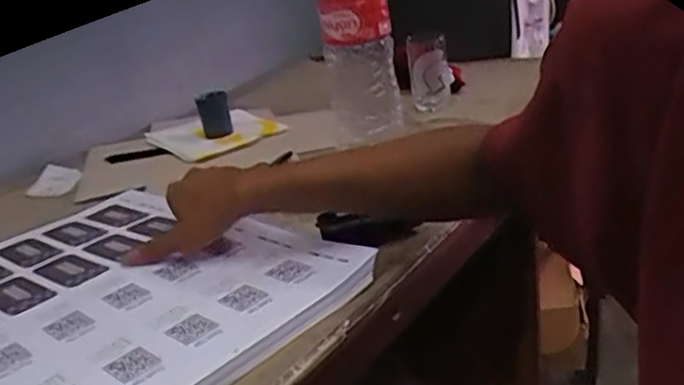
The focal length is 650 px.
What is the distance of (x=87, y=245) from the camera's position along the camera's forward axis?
73.1 centimetres

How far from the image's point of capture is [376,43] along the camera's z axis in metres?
0.767

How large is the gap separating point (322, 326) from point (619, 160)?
292mm

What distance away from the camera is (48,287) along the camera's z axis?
63.8 centimetres

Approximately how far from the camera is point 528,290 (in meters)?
1.072

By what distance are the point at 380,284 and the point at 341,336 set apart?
83 mm

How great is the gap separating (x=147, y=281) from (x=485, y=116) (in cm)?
78.7

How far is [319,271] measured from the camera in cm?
58.7

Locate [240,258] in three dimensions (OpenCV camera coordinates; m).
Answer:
(-0.100, 0.065, 0.641)

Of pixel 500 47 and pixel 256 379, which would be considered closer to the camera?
pixel 256 379

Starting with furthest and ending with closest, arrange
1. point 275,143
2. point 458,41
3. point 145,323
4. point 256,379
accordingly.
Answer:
1. point 458,41
2. point 275,143
3. point 145,323
4. point 256,379

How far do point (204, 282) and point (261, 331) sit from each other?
11.2 cm

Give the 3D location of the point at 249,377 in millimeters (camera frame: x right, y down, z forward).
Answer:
(-69, 137, 483)

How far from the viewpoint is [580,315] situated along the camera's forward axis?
3.848ft

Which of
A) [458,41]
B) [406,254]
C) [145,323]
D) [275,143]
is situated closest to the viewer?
[145,323]

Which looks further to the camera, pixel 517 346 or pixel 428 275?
pixel 517 346

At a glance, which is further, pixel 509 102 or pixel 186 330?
pixel 509 102

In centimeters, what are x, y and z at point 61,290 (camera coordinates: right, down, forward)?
(-26.9, 9.4, 62.3)

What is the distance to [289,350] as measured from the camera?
0.510 meters

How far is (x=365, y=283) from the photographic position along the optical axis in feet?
1.911

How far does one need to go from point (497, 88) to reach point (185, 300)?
850 mm

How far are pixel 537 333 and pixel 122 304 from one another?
762mm

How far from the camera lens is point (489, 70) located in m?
1.249
